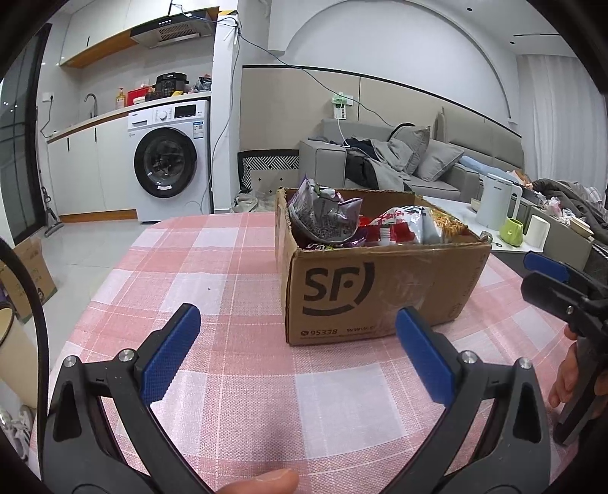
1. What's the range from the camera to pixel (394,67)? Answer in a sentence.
Measured from the camera, pixel (394,67) is 86.5in away.
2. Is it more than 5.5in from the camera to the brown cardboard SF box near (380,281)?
Yes
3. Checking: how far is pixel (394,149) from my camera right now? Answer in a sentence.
Measured from the camera, pixel (394,149) is 81.0in away.
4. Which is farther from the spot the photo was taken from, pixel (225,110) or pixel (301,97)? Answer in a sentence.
Looking at pixel (225,110) and pixel (301,97), the one further back is pixel (301,97).
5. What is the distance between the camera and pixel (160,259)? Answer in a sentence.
Pixel (160,259) has a depth from the camera of 15.1in.
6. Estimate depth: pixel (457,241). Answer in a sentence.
The distance between the lens and pixel (457,241) is 9.1in.
